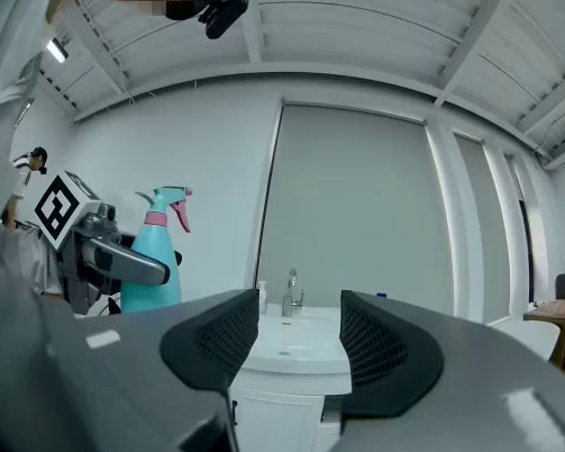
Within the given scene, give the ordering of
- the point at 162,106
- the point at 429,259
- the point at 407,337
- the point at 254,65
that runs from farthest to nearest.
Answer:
1. the point at 162,106
2. the point at 254,65
3. the point at 429,259
4. the point at 407,337

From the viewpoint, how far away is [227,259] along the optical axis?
99.4 cm

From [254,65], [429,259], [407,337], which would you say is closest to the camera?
[407,337]

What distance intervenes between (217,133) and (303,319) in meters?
1.432

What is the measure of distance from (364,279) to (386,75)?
5.742 feet

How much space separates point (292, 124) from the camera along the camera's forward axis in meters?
1.374

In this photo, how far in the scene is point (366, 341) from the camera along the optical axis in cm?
7.0

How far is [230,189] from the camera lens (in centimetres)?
109.0

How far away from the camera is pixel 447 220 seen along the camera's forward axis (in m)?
1.033

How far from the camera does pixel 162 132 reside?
4.296 ft

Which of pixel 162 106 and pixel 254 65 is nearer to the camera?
pixel 254 65

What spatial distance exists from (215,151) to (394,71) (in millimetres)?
1803

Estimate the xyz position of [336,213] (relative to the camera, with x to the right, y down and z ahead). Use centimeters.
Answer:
(38.3, -9.0, 116.1)

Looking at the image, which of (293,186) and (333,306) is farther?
(293,186)

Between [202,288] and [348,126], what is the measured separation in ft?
5.634

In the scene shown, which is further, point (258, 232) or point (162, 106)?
point (162, 106)

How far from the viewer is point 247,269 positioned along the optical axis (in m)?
0.994

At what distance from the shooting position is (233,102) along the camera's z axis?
1283 mm

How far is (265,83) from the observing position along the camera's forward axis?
131.0 cm

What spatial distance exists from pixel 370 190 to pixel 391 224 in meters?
0.304

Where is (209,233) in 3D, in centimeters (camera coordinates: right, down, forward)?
(-45.9, 4.9, 104.0)

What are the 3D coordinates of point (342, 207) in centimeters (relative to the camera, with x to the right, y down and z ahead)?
(42.8, -13.2, 116.6)

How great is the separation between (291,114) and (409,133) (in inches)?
47.02
